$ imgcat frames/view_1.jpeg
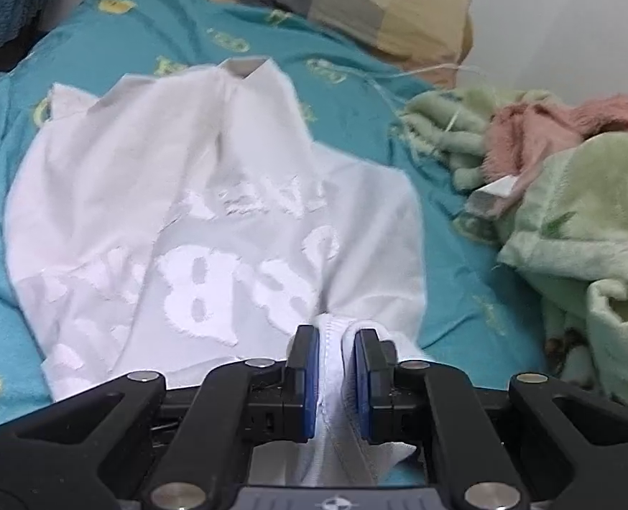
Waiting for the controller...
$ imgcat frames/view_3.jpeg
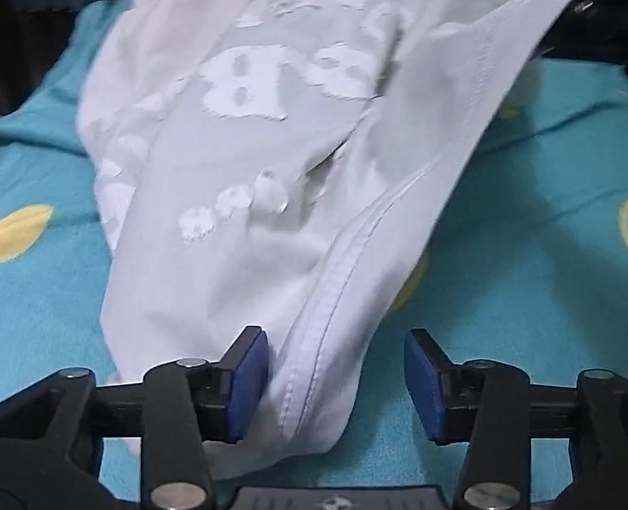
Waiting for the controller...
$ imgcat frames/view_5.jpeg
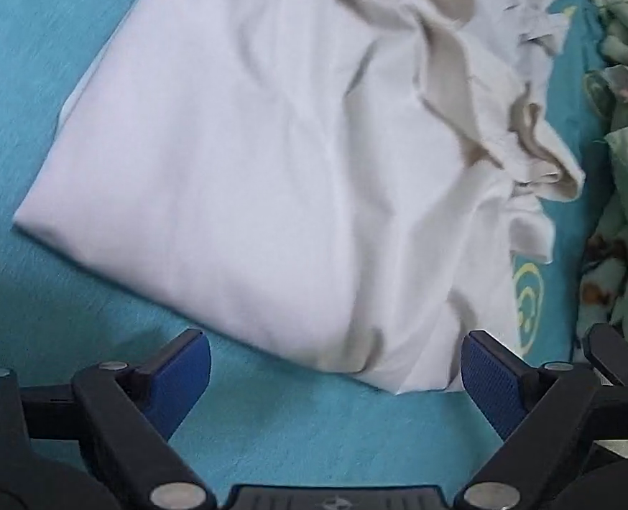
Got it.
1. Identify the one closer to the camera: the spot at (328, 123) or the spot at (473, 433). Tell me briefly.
Looks like the spot at (328, 123).
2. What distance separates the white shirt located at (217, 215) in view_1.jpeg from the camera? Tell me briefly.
34.0 cm, roughly.
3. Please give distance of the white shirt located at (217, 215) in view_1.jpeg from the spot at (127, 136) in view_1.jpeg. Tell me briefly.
approx 9.8 cm
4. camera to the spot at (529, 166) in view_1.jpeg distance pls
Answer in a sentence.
It's 67.5 cm away.
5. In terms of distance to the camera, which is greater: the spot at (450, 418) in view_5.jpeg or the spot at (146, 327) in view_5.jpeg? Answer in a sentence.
The spot at (450, 418) in view_5.jpeg is more distant.
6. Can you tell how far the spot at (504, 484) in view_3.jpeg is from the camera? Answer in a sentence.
That's 6.4 cm.
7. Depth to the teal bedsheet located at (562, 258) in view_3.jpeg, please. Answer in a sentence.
I'd say 27.5 cm.
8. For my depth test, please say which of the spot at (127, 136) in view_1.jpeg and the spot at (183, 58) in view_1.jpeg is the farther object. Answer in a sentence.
The spot at (183, 58) in view_1.jpeg is the farther one.
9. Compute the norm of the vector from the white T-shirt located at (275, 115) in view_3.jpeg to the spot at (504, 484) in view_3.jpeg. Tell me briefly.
Looks like 22.5 cm.
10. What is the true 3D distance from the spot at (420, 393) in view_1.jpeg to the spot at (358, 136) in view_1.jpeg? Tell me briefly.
About 66.0 cm, straight-line.
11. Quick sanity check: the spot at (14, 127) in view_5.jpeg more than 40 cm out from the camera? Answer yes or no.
no
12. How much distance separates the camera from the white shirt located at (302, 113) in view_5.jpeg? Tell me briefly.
Looks like 22.3 cm.
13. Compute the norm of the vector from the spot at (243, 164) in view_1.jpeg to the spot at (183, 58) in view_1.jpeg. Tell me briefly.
35.6 cm or so.
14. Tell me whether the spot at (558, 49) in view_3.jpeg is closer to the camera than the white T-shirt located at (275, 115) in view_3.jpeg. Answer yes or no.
yes
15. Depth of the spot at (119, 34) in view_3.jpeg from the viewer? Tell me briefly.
40.2 cm.
